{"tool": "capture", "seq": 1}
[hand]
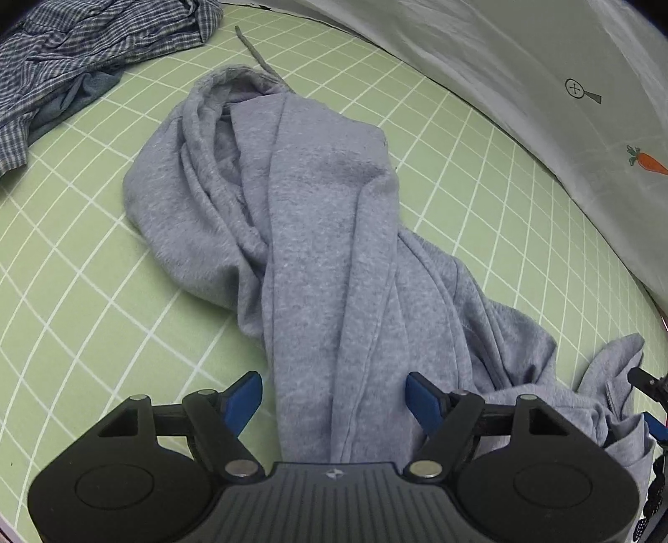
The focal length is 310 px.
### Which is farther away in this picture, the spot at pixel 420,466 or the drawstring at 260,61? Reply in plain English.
The drawstring at 260,61, it's more distant.

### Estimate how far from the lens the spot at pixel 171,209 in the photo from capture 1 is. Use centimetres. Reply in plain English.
16.7 cm, roughly.

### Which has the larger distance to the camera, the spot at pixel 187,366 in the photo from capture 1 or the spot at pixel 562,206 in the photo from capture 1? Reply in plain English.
The spot at pixel 562,206 in the photo from capture 1 is more distant.

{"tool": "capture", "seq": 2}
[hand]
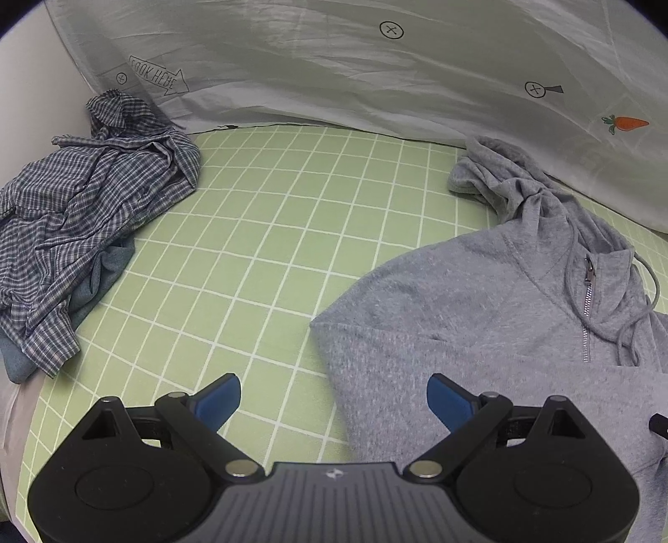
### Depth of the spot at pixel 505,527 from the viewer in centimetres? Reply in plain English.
Roughly 3.9 cm.

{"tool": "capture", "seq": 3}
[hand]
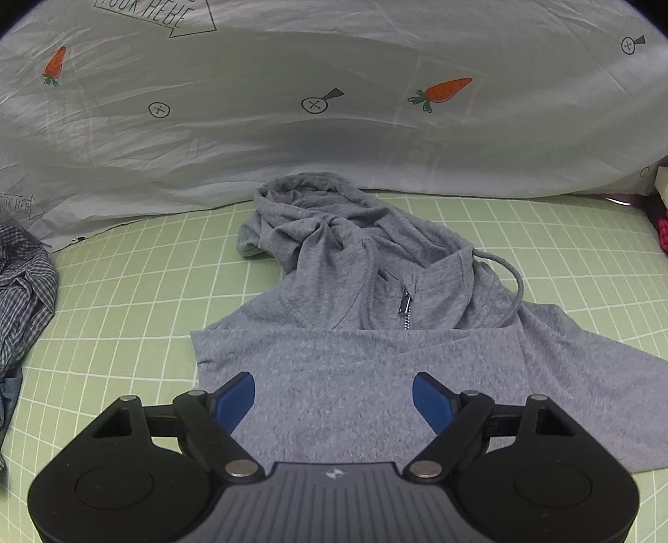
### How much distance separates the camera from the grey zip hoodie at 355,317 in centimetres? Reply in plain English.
Approximately 26.2 cm.

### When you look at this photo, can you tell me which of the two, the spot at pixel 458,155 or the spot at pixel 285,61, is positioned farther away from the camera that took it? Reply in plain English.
The spot at pixel 458,155 is deeper.

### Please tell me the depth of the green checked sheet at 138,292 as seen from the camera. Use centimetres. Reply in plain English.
32.7 cm, roughly.

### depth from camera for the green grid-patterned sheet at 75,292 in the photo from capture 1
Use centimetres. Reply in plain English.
Its depth is about 16.1 cm.

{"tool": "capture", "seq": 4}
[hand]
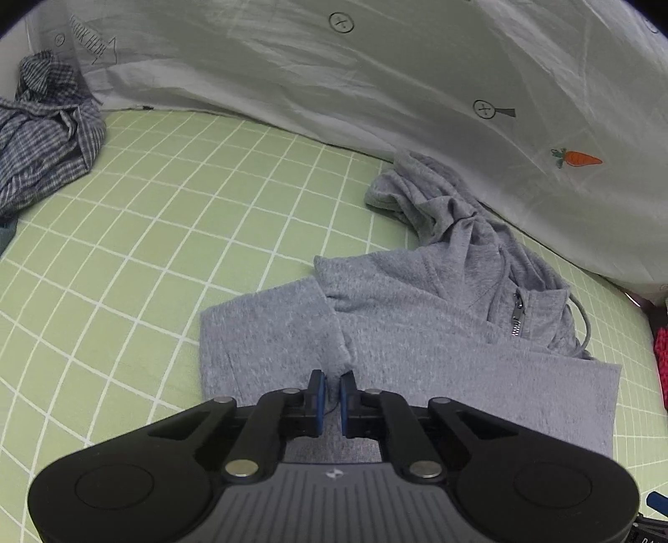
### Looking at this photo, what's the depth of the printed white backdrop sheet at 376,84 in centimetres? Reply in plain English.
Its depth is about 29.7 cm.

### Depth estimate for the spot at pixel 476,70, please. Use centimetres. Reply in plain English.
It's 23.6 cm away.

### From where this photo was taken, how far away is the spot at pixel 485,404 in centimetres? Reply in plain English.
Somewhere near 20.2 cm.

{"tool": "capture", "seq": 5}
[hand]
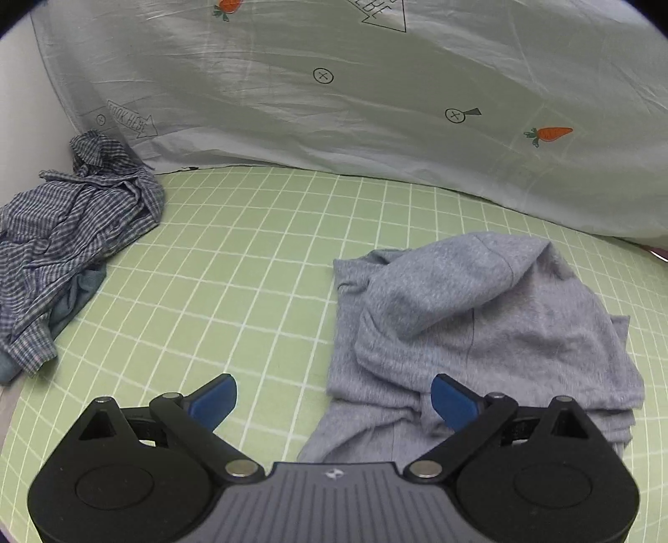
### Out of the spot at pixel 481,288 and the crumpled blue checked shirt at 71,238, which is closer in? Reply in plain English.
the spot at pixel 481,288

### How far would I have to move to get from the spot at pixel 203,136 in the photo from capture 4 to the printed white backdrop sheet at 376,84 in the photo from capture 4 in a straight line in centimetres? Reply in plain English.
~21.6 cm

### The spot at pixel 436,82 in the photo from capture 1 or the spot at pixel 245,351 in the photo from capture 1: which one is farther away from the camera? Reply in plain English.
The spot at pixel 436,82 in the photo from capture 1.

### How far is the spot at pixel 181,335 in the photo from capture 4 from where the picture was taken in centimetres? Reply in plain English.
Close to 19.5 cm.

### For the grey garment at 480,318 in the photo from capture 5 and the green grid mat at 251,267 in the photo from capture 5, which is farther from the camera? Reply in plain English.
The green grid mat sits farther back.

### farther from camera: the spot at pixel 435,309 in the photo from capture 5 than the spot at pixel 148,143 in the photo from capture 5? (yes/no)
no

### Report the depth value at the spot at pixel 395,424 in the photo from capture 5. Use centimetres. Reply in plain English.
Around 23.8 cm.

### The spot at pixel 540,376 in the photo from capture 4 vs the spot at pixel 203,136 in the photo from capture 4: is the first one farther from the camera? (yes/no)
no

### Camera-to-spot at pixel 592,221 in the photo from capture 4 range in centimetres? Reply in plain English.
That's 33.5 cm.

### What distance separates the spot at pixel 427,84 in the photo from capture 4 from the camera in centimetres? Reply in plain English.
About 27.8 cm from the camera.

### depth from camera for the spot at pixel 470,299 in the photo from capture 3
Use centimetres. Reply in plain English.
Roughly 25.8 cm.

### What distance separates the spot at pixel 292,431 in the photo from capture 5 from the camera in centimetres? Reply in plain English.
24.3 cm.

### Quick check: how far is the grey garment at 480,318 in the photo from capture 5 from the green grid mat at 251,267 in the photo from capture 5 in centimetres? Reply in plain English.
The distance is about 25.1 cm.

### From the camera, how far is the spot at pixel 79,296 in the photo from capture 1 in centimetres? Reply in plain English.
Estimated at 16.2 cm.

